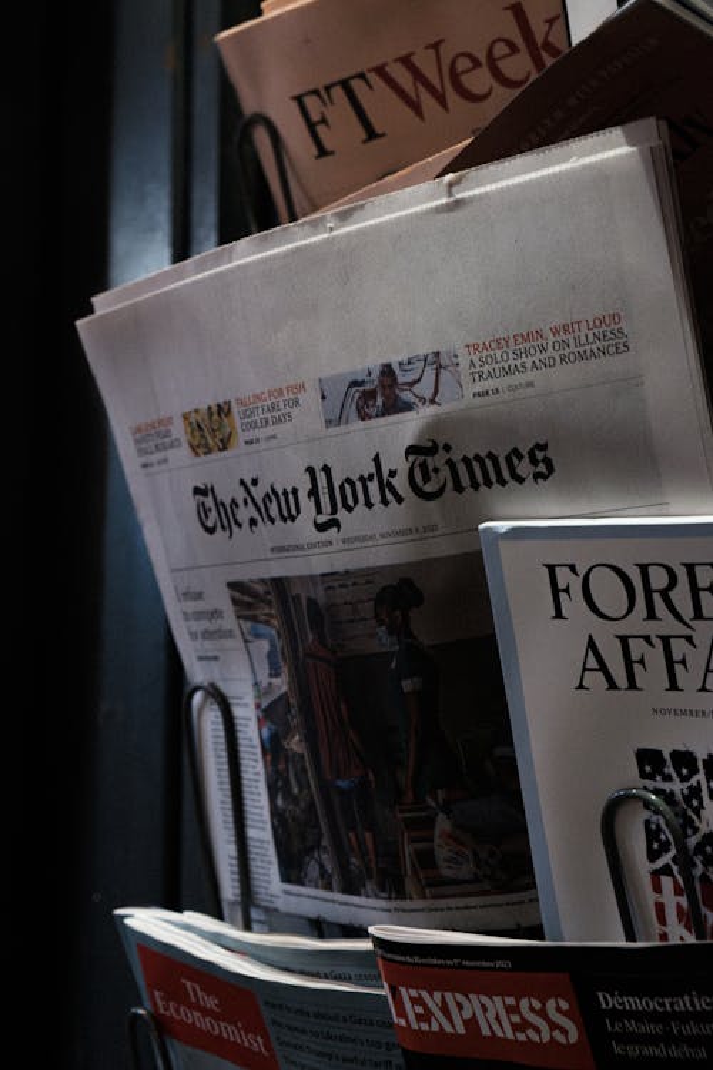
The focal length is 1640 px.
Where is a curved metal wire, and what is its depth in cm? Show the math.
Pixel: (234, 793)
Opposite edges: (203, 685), (243, 928)
Apparent size = sqrt((243 - 203)^2 + (928 - 685)^2) = 246 px
Actual size ≈ 14.5 cm
Distance from the camera = focal length * actual size / apparent size = 1640 * 14.5 / 246 = 96.7 cm
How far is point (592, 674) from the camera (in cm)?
76.3
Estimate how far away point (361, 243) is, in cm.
82.4
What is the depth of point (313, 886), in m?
0.930
